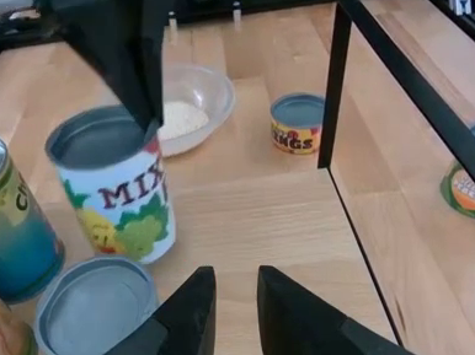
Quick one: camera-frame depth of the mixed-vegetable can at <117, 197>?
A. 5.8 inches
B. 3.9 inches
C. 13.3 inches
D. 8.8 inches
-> D
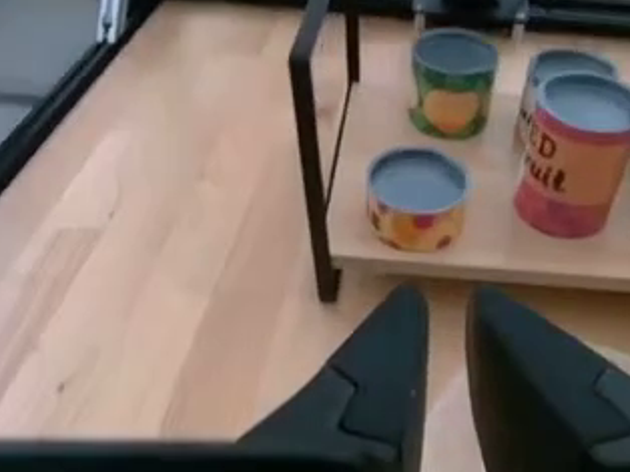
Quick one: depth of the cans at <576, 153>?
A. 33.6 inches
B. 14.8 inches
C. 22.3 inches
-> B
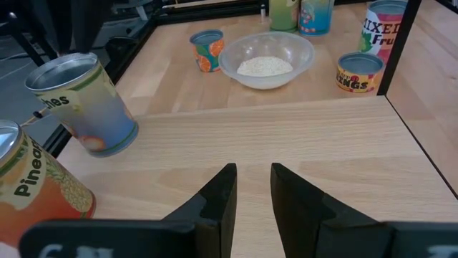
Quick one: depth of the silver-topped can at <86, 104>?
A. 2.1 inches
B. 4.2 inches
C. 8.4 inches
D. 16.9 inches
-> C
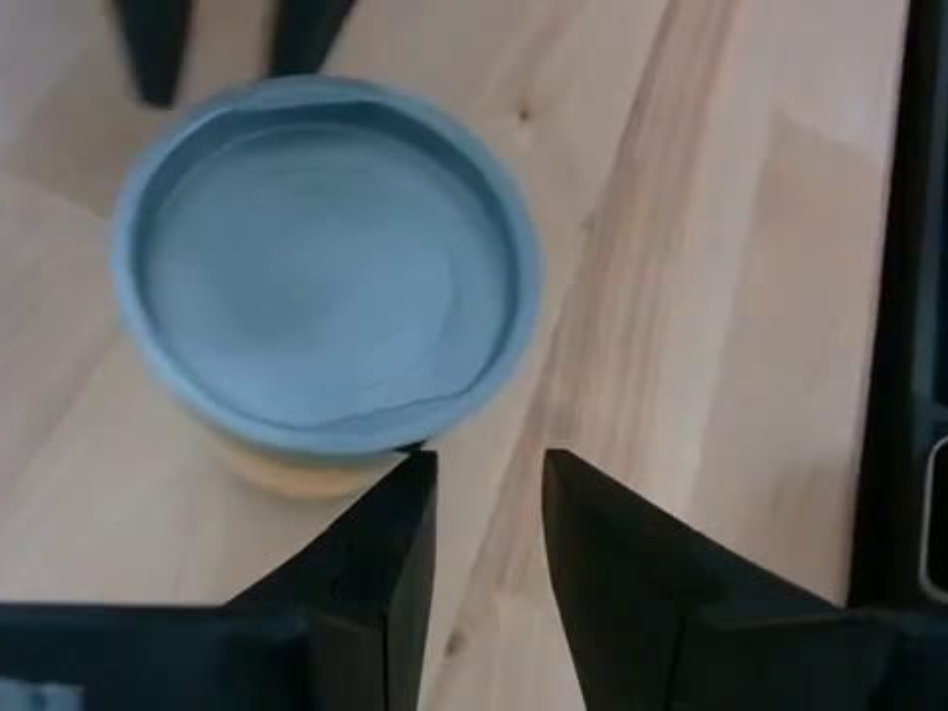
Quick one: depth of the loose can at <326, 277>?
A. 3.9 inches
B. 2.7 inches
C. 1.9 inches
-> A
